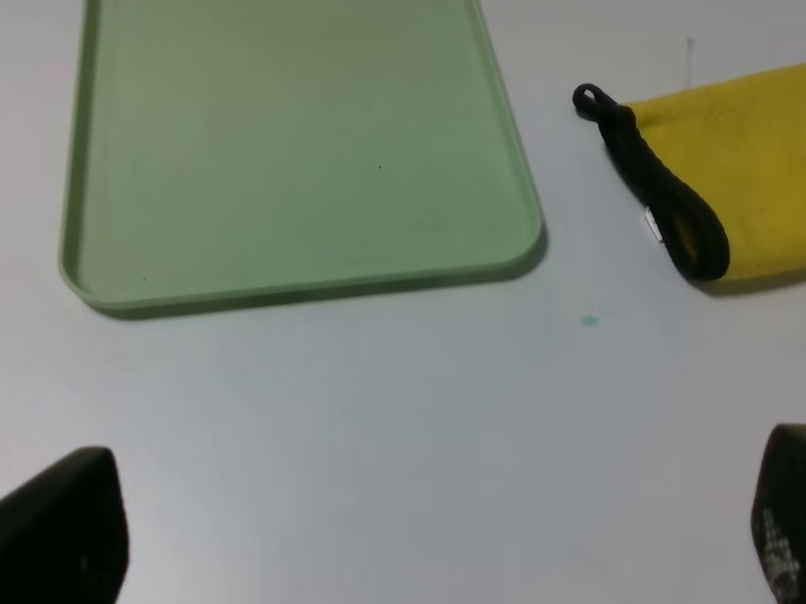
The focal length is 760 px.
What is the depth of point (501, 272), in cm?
43.4
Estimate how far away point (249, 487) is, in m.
0.362
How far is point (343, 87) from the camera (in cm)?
49.9
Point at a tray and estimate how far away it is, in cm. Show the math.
Location: (302, 288)
Edge pixels: (71, 159), (525, 159)
Size in the image = 525 − 71 = 454 px
Physical size ≈ 26.9 cm
Distance from the camera = focal length × physical size ÷ size in the image = 760 × 26.9 ÷ 454 = 45.0 cm
